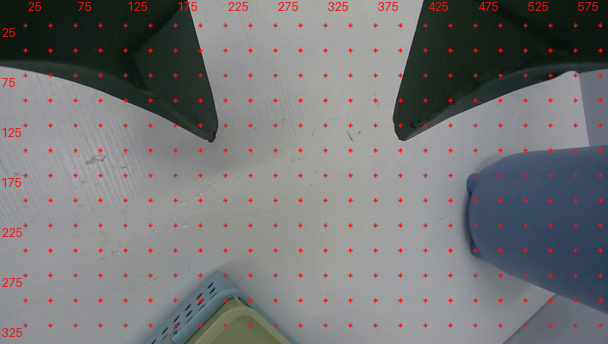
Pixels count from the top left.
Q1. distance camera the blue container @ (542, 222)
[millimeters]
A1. That's 386 mm.

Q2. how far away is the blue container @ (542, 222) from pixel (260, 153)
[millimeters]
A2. 365 mm or so.

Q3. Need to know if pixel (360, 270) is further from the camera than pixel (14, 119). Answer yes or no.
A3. Yes.

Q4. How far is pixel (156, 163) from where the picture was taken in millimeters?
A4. The camera is 330 mm from pixel (156, 163).

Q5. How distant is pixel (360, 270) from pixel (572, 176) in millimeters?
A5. It's about 289 mm.

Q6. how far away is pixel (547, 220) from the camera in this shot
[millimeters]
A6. About 381 mm.

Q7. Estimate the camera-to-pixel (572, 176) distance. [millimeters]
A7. Close to 371 mm.

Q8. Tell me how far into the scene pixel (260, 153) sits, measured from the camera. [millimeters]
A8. The depth is 375 mm.

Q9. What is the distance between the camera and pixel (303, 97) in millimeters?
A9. Close to 395 mm.

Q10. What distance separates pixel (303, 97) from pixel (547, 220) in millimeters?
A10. Looks like 341 mm.

